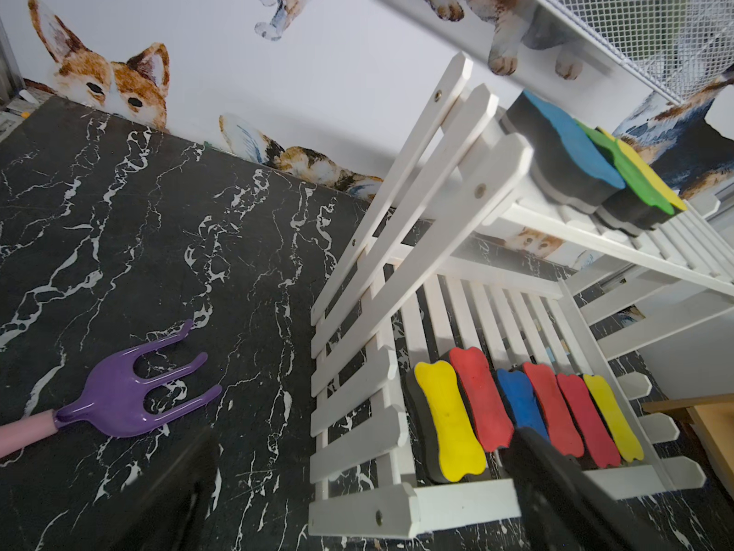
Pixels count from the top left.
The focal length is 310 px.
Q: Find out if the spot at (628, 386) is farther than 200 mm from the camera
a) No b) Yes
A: b
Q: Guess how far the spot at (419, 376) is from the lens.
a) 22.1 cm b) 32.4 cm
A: a
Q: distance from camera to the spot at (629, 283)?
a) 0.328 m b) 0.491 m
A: a
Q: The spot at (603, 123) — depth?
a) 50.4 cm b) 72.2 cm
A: a
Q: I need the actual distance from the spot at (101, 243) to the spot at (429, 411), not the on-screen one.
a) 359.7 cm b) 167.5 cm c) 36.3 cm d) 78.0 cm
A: c
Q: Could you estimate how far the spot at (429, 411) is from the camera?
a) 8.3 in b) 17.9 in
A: a
